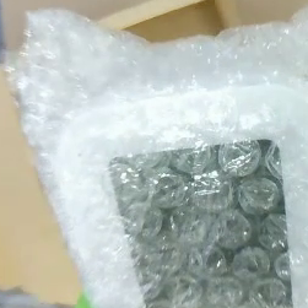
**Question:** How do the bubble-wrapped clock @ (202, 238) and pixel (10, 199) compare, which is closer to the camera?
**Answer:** the bubble-wrapped clock @ (202, 238)

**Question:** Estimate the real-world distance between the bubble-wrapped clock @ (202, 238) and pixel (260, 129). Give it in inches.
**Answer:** approximately 1.2 in

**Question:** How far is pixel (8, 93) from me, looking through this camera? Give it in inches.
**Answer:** approximately 15.6 in

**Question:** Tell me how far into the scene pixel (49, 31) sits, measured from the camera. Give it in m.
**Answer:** approximately 0.110 m

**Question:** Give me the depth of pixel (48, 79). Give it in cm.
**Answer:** approximately 10.5 cm

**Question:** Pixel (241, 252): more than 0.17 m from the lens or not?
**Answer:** nope

